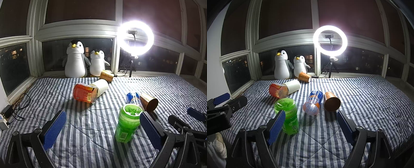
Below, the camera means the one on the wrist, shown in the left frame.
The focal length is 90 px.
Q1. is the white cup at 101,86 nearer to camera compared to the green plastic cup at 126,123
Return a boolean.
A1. False

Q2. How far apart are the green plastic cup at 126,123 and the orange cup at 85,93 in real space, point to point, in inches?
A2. Approx. 9.2 inches

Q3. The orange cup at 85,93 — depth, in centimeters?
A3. Approx. 38.7 centimeters

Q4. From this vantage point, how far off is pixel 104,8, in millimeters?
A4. Approx. 552 millimeters

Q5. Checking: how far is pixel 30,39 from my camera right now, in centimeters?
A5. Approx. 51.9 centimeters

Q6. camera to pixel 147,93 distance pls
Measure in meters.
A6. Approx. 0.515 meters

